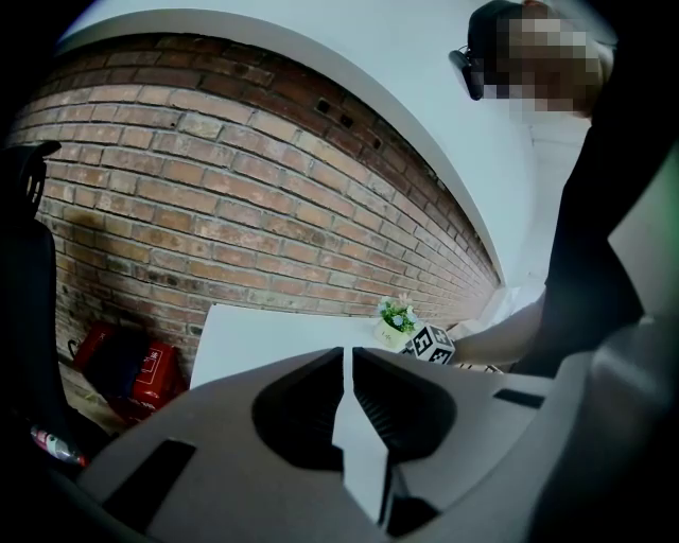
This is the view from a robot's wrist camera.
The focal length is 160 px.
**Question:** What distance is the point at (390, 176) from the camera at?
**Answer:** 49.1 cm, roughly.

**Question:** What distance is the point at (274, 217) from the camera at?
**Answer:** 40.2 cm, roughly.

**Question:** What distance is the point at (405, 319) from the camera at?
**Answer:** 52.9 cm, roughly.

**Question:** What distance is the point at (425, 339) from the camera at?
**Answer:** 30.7 cm, roughly.

